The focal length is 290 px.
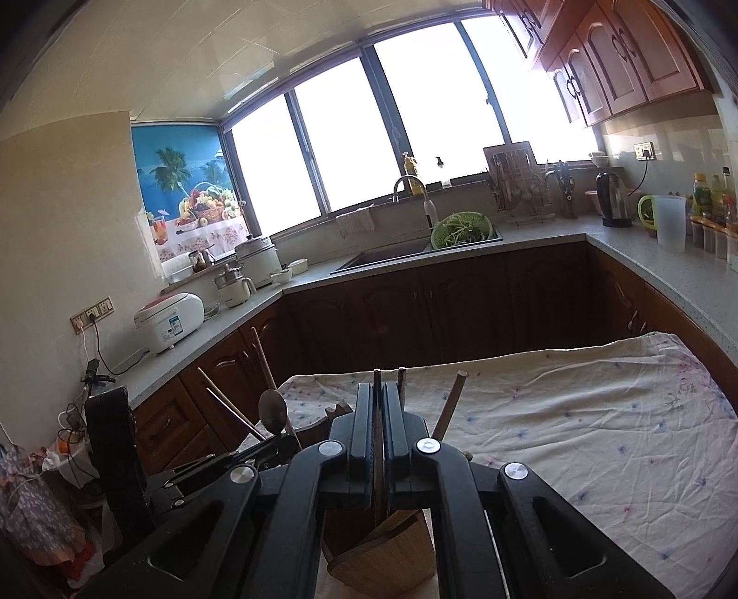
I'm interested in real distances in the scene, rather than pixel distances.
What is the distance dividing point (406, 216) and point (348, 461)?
5.379 feet

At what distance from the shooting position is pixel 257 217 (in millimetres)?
2203

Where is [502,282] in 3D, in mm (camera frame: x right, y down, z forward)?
(526, -71, 1044)

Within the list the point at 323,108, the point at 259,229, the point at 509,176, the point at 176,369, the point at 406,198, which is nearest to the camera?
the point at 176,369

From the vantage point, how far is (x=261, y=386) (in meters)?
1.194

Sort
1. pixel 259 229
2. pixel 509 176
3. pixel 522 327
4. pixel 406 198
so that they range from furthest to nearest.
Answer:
1. pixel 259 229
2. pixel 406 198
3. pixel 509 176
4. pixel 522 327

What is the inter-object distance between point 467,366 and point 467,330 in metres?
0.796

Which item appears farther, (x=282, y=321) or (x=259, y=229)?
(x=259, y=229)

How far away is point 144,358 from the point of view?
1.056 metres

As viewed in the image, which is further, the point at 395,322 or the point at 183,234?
the point at 183,234

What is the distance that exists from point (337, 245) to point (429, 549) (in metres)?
1.793

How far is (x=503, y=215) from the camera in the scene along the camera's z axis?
130.8 centimetres

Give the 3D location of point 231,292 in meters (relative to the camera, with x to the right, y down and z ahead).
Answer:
(-0.727, -0.043, 1.392)

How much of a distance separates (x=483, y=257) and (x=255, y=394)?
111.3 centimetres

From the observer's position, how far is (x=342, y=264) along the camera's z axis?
1513 millimetres

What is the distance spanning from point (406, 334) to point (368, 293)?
0.252 meters

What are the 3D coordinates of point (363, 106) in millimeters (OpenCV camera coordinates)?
(-45, -1308, 1622)

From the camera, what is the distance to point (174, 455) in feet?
2.377

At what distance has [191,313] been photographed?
114.6 cm

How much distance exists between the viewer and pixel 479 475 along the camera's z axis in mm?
61

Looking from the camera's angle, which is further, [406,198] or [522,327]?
[406,198]

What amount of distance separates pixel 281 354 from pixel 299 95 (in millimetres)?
1849

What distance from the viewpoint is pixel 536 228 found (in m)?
1.078
